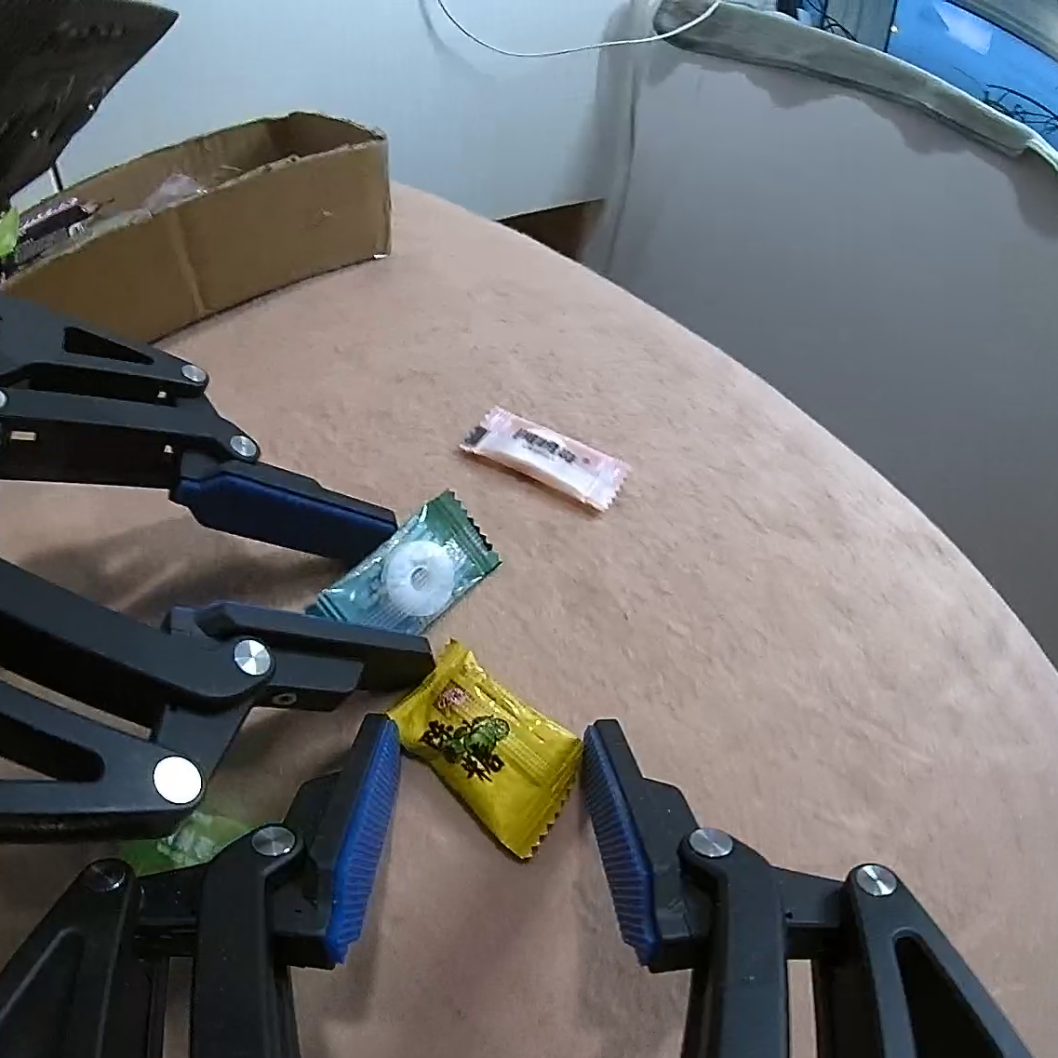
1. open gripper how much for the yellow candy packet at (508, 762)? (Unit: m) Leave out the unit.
0.025
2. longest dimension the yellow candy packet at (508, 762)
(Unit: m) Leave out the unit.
0.042
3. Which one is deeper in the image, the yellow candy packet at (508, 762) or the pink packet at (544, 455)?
pink packet
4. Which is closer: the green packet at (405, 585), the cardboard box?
green packet
